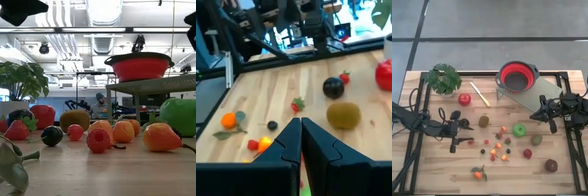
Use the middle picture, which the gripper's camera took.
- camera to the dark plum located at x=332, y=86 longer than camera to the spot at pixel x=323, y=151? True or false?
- True
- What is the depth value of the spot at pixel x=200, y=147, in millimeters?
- 443 mm
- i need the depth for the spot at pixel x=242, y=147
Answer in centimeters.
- 41.5 cm
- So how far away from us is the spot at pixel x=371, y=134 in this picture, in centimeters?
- 37.2 cm
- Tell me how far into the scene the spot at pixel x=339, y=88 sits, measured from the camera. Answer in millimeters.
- 470 mm
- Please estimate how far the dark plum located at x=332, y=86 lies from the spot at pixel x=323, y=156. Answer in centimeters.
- 42.1 cm
